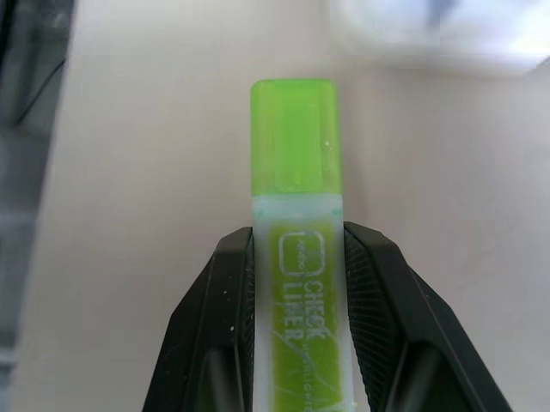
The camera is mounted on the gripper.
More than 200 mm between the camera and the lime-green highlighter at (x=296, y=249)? nope
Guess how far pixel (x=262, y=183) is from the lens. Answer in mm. 89 mm
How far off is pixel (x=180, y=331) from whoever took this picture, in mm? 61 mm
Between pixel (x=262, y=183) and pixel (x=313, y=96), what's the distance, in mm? 27 mm
